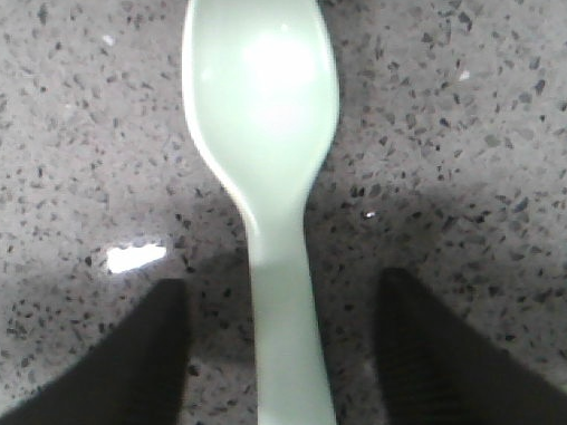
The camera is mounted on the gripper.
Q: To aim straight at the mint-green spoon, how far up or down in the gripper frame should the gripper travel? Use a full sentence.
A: Relative to where the jaws point in the wrist view, the mint-green spoon is 0.048 meters up.
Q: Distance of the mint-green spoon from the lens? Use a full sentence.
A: The camera is separated from the mint-green spoon by 0.112 meters.
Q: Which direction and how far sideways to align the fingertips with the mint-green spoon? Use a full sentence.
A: Lining my fingers up with the mint-green spoon takes a sideways move of 0.004 meters to the left.
